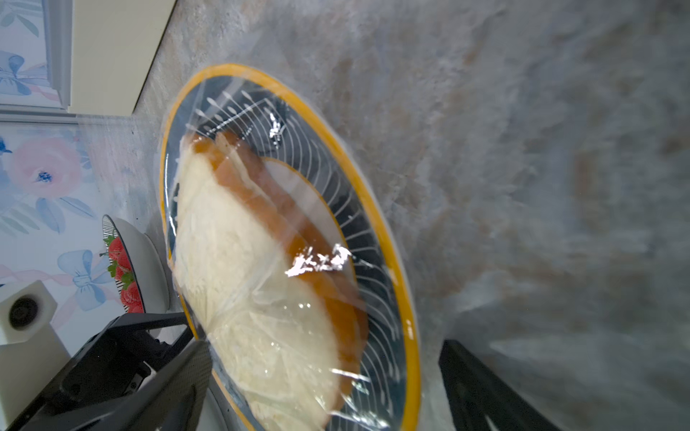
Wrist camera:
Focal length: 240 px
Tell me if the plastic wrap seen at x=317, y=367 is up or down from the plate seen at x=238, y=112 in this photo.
down

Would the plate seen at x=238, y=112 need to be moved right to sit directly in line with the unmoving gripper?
yep

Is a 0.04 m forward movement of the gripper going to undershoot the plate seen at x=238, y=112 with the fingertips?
yep

